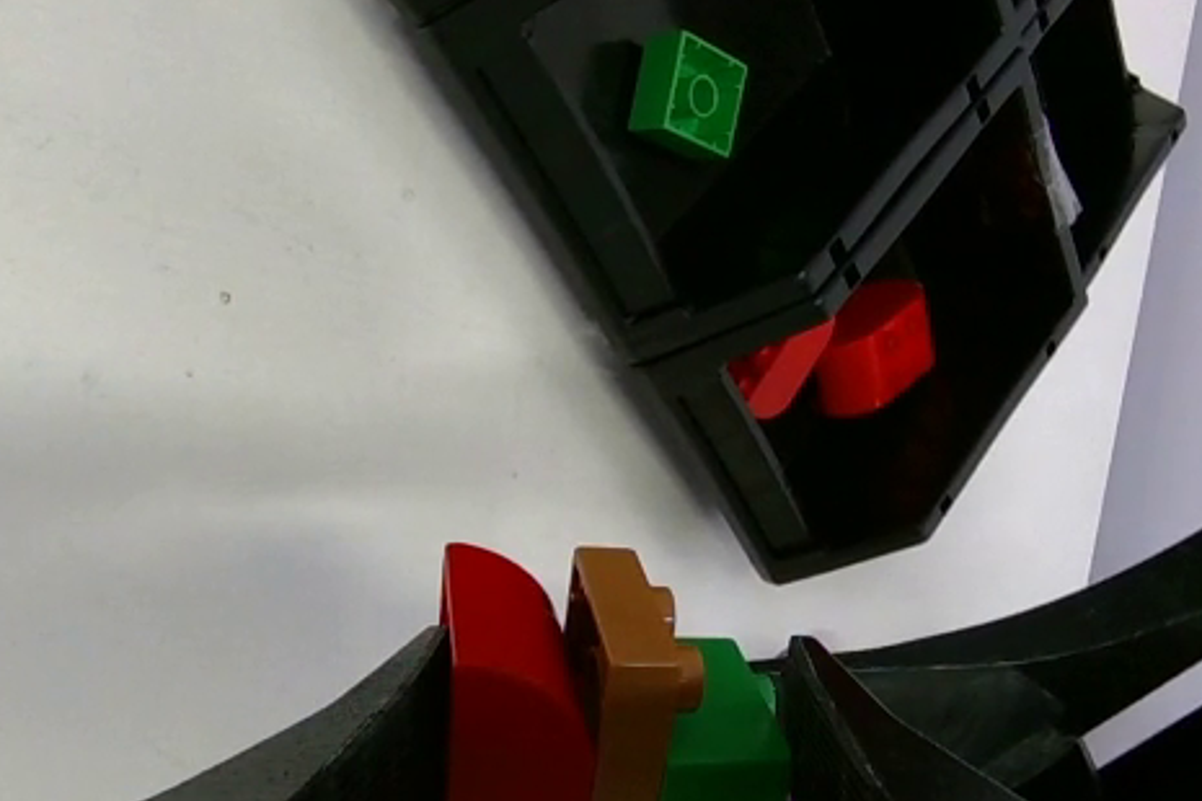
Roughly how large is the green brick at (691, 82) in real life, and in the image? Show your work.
Real size ~ 3.6 cm
Opposite edges: (677, 149), (702, 38)
Size in the image = sqrt((702 - 677)**2 + (149 - 38)**2) = 114 px
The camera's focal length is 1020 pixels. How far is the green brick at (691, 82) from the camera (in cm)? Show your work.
Depth = focal length * real size / size in the image = 1020 * 3.6 / 114 = 32.2 cm
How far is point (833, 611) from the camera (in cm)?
49.0
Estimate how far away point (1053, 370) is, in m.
0.606
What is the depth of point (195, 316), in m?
0.263
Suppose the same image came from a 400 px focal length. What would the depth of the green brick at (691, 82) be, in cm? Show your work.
Depth = focal length * real size / size in the image = 400 * 3.6 / 114 = 12.6 cm
